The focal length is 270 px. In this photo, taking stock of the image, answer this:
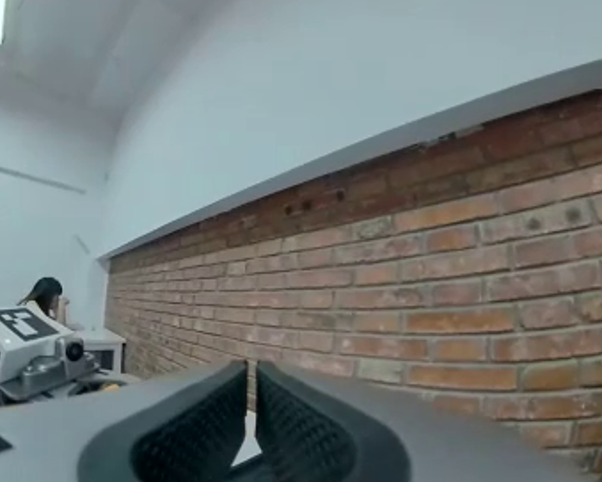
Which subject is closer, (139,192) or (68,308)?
(139,192)

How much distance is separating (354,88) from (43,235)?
112.83 inches

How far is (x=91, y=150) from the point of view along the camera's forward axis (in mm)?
2305

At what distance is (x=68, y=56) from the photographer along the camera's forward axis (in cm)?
165.4

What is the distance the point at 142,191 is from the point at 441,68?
1689 mm

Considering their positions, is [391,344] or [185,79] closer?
[391,344]

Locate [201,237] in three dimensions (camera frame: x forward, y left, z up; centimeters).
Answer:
(123.5, 47.8, 1.5)

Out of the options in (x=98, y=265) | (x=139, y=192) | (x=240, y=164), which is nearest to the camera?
(x=240, y=164)

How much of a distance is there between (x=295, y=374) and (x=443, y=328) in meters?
0.578

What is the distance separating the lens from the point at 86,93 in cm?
213.3

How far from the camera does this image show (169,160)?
132.7 cm

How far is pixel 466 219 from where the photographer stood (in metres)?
0.572

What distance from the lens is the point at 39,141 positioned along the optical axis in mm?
1860

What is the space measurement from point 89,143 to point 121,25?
1.360 metres

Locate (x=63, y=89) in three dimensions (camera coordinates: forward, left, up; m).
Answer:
(1.991, 2.562, 1.697)

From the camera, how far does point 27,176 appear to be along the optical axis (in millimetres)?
1752

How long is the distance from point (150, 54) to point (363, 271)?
258.2 cm

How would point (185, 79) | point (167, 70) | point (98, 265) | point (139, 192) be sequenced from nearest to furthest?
point (185, 79)
point (139, 192)
point (167, 70)
point (98, 265)

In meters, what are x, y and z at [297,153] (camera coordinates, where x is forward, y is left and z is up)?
(0.739, 0.006, 0.245)

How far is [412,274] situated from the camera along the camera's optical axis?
2.050 ft

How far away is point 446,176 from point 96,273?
2917 millimetres

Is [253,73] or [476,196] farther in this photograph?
[253,73]

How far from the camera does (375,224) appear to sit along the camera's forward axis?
706 millimetres
